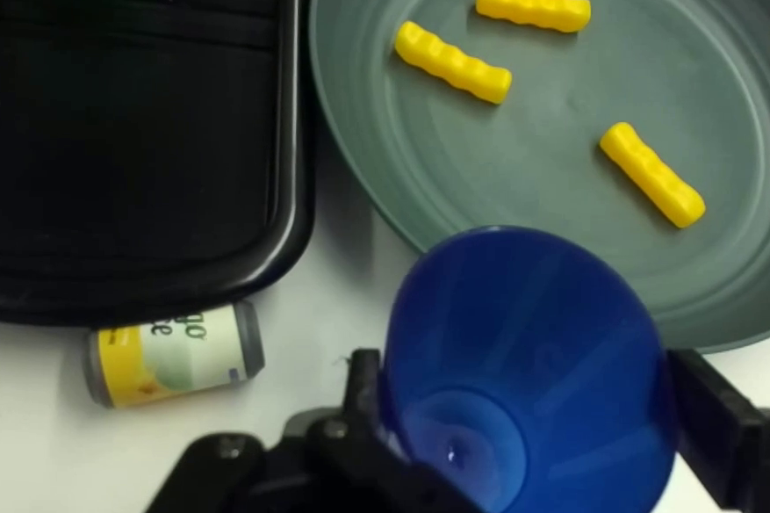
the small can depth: 203 mm
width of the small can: 25 mm
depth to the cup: 184 mm
